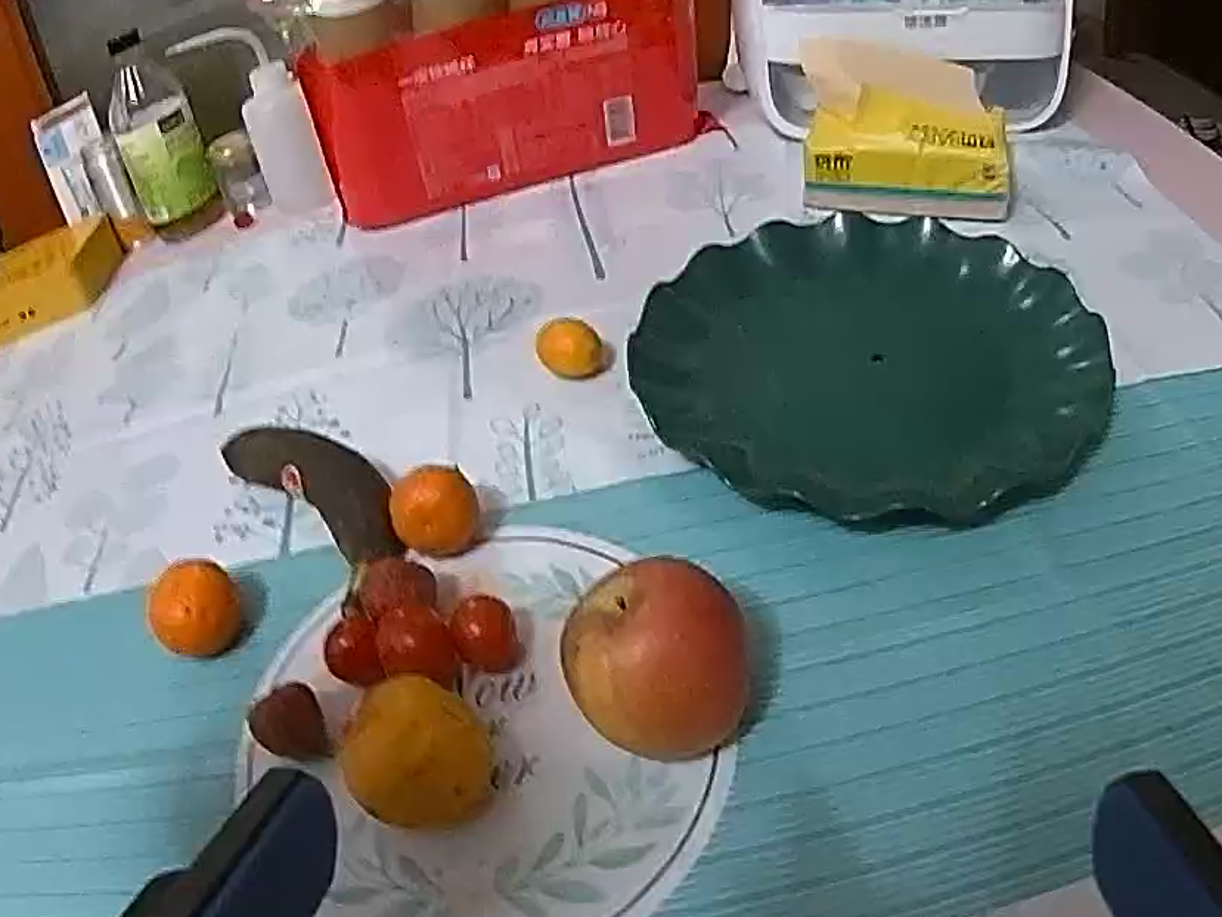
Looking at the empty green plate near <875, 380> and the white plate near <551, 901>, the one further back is the empty green plate.
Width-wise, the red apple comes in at 6 centimetres.
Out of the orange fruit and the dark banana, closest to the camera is the orange fruit.
